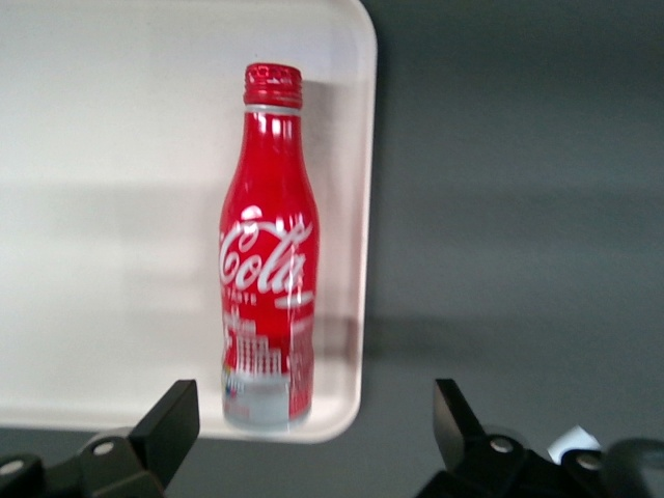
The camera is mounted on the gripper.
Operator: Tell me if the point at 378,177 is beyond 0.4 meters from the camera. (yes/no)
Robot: no
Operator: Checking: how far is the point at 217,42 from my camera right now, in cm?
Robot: 21.7
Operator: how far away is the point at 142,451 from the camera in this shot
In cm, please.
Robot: 10.5
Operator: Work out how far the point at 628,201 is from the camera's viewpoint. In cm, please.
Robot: 23.1
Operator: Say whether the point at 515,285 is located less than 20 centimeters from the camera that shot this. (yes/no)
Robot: no
